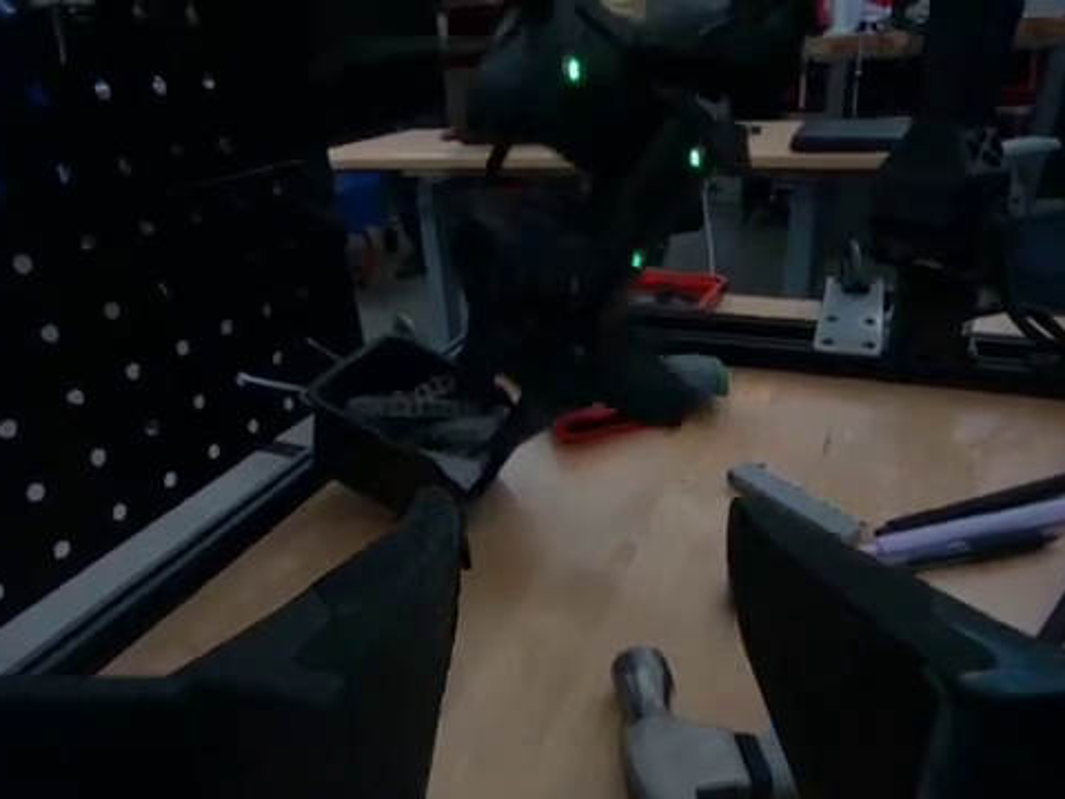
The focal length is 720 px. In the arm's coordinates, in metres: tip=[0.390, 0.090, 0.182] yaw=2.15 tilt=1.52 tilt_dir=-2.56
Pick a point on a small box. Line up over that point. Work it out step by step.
Small box: pixel (404, 416)
Going straight down, the gripper lands: below the picture
Gap right in the picture ≈ -0.087 m
Gap up in the picture ≈ 0.297 m
Picture right, in the arm's axes = (cos(yaw), sin(yaw)) = (cos(2.15), sin(2.15)) = (-0.547, 0.837)
Picture up, in the arm's axes = (-sin(yaw), cos(yaw)) = (-0.837, -0.547)
Move = gap right × picture right + gap up × picture up = -0.087 × (-0.547, 0.837) + 0.297 × (-0.837, -0.547) = (-0.201, -0.235) m
Goal = tip + move = (0.390, 0.090) + (-0.201, -0.235) = (0.189, -0.145) m
Length of the move = √((-0.201)² + (-0.235)²) = 0.309 m
Lined up before moving (within 0.02 m)? 0.309 ≥ 0.02, so no
